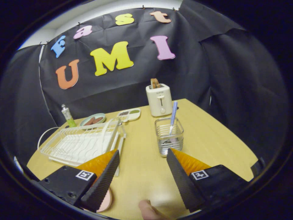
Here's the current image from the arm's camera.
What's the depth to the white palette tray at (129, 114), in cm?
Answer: Approximately 61.6 cm.
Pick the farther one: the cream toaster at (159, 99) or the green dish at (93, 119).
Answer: The green dish.
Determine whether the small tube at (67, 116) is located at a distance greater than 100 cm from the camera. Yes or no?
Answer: No.
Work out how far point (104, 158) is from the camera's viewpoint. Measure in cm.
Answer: Approximately 10.4 cm.
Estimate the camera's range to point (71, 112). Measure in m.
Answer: Approximately 0.784 m.
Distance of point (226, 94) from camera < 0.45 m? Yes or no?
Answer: No.
